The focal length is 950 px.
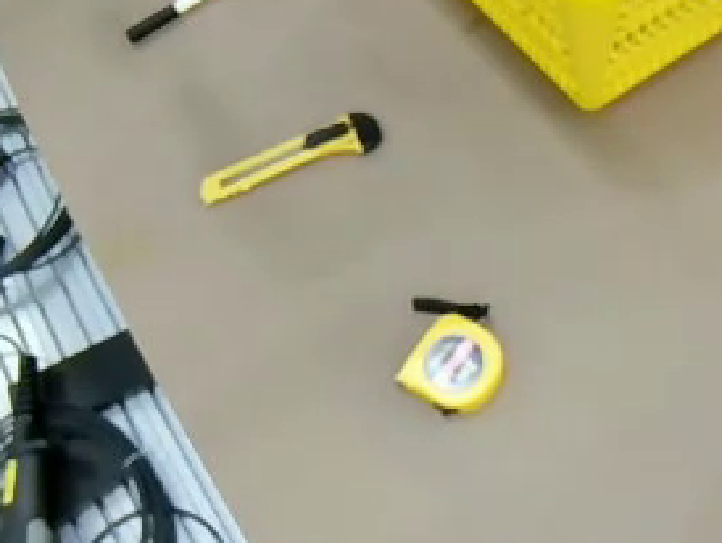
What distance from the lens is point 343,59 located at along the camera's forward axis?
30.14 inches

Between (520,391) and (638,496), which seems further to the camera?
(520,391)

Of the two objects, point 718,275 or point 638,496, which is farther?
point 718,275

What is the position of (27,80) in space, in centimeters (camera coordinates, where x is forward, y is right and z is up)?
(83.9, -30.8, 17.9)

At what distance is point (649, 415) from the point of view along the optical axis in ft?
1.940

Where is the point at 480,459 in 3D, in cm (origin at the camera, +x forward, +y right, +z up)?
(60.3, 7.6, -12.1)

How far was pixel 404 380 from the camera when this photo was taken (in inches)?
24.23

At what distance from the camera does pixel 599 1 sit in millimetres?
524

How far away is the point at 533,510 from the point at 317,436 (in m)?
0.152

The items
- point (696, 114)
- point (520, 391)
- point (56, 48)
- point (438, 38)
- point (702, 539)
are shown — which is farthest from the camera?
point (56, 48)

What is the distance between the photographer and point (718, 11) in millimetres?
649

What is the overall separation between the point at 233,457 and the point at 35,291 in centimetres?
37.5

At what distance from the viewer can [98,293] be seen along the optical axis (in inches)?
35.08

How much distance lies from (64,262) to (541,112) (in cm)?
48.8

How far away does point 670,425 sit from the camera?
586mm

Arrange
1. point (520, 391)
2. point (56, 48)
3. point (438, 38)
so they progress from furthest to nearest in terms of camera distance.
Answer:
point (56, 48) > point (438, 38) > point (520, 391)

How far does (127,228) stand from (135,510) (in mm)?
242

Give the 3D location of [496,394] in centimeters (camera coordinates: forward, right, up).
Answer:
(62.0, 8.9, -8.0)

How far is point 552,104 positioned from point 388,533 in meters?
0.340

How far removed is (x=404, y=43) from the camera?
76.0 centimetres

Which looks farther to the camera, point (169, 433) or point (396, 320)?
point (169, 433)

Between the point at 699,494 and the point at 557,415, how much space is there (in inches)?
4.16

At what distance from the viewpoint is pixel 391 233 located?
0.687 meters
